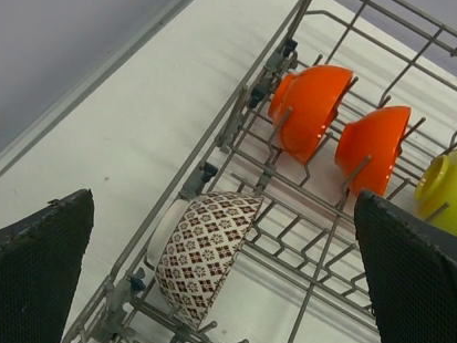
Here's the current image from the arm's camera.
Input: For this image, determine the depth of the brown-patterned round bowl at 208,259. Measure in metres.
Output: ~0.288 m.
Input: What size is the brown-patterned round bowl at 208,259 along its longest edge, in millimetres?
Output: ~95 mm.
